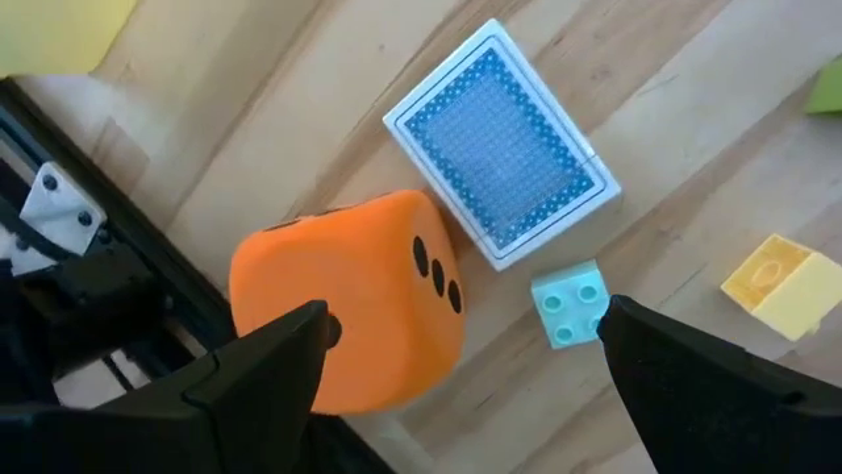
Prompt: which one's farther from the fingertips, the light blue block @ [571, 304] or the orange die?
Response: The light blue block

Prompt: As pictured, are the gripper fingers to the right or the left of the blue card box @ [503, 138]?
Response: Left

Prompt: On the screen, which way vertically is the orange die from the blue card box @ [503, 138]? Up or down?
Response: Down

